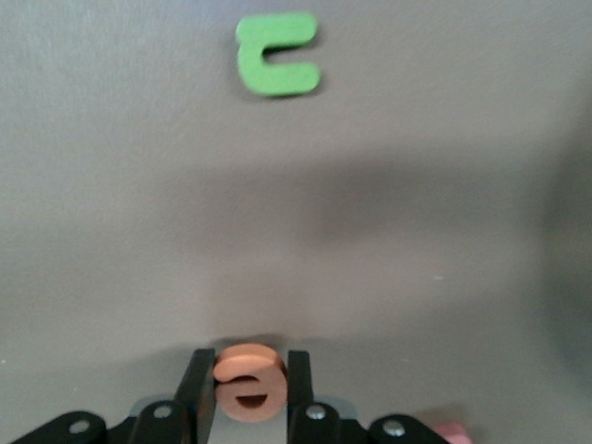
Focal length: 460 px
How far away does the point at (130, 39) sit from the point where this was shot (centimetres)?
From the lens, the point at (130, 39) is about 14.4 cm away.
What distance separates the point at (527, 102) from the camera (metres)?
The camera sees the point at (527, 102) at a depth of 0.153 m.
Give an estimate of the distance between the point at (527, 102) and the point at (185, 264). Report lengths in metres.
The real-world distance between the point at (527, 102) and the point at (185, 264) is approximately 0.129 m.
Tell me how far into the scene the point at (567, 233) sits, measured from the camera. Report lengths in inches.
The estimated depth of the point at (567, 233) from the camera is 6.4 in.
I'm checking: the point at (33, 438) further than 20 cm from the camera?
No
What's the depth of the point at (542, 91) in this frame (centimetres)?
The point at (542, 91) appears at a camera distance of 15.2 cm.
